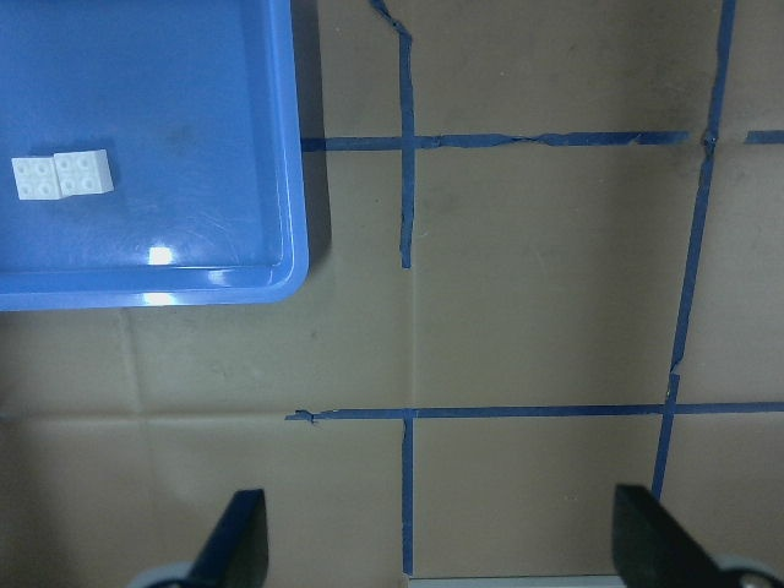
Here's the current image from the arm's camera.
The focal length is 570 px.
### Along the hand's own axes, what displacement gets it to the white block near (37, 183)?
Left by 28.9 centimetres, up by 11.2 centimetres, forward by 29.2 centimetres

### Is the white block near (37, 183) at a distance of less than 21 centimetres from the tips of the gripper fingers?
No

